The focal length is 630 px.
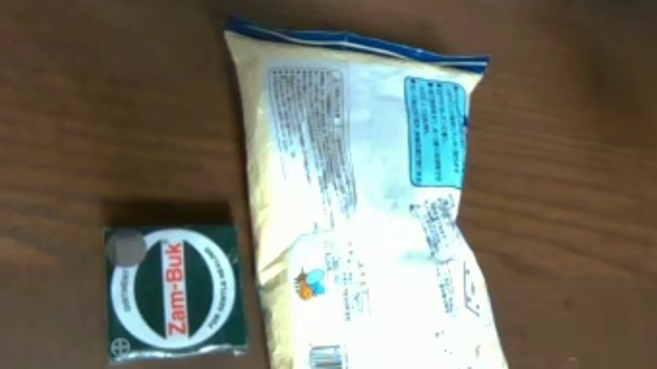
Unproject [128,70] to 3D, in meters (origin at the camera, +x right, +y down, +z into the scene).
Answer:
(-0.103, -0.059, 0.345)

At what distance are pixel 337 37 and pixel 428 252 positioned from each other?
0.384ft

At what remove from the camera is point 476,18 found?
1.346 feet

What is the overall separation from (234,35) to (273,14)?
0.060 m

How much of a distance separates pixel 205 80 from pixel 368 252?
5.24 inches

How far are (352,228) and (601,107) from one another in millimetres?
225

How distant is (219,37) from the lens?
362 millimetres

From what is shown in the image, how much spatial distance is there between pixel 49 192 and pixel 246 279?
104 mm

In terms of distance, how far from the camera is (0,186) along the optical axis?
1.034 feet

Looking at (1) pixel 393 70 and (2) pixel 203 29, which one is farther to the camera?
(2) pixel 203 29

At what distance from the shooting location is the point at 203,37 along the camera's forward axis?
360 millimetres

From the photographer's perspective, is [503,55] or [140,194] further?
[503,55]

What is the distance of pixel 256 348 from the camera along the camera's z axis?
0.326 metres

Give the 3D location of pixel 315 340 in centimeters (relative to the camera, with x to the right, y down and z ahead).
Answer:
(-0.6, 7.6, 30.1)

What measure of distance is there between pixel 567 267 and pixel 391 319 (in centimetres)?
14.8

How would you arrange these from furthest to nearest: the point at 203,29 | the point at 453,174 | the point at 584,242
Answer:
the point at 584,242
the point at 203,29
the point at 453,174

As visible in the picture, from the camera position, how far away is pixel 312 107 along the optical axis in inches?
11.93

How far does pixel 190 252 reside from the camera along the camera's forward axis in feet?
0.999

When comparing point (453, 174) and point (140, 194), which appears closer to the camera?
point (453, 174)

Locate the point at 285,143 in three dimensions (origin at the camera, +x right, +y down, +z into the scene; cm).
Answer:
(-2.0, -1.9, 30.7)

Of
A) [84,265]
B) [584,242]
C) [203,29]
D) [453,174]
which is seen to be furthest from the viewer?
[584,242]

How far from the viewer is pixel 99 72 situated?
0.341 m

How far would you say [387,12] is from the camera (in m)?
0.394
